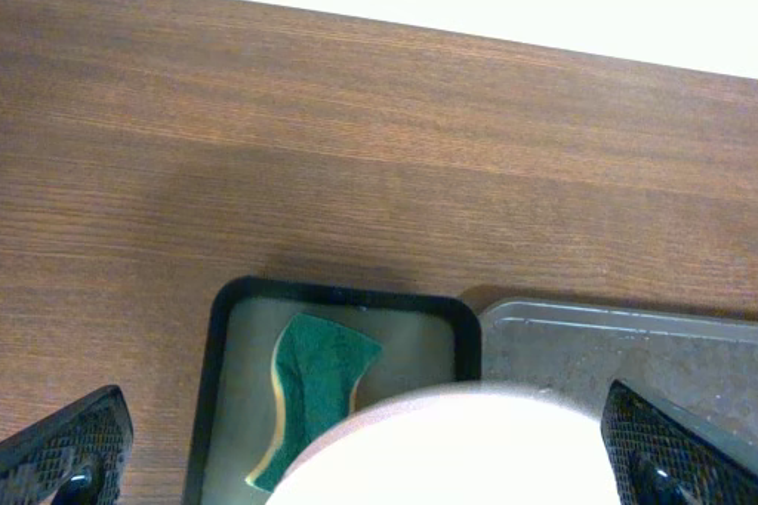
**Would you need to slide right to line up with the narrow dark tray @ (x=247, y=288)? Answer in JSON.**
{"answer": false}

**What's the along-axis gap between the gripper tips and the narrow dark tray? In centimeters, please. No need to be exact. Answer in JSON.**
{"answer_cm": 23}

